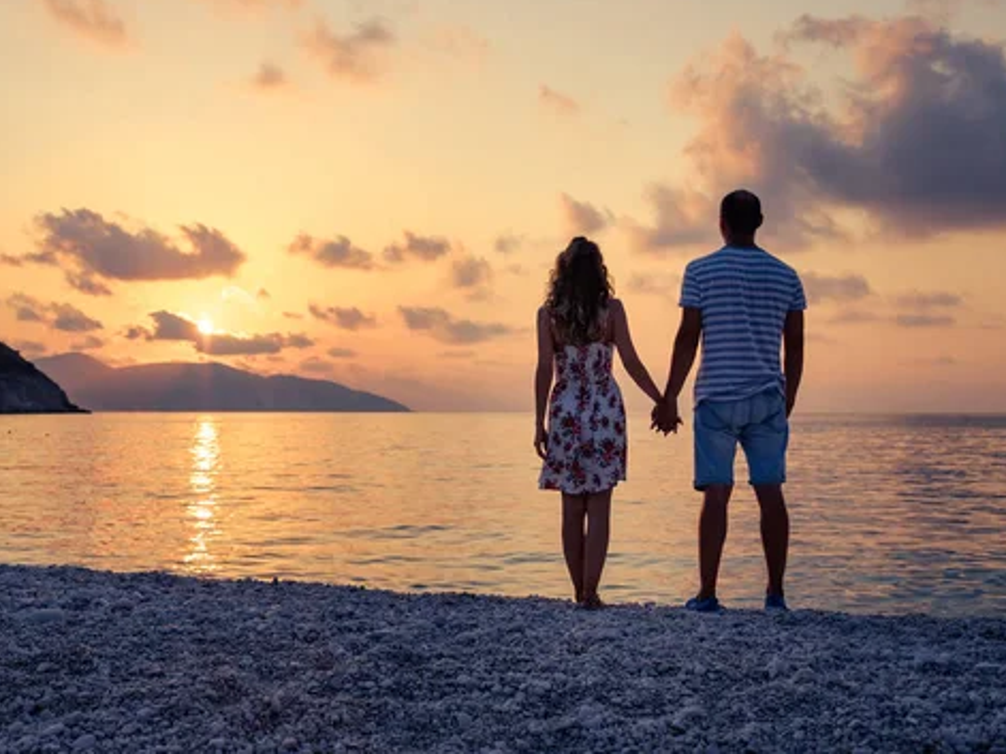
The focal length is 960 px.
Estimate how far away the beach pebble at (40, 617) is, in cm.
768.0
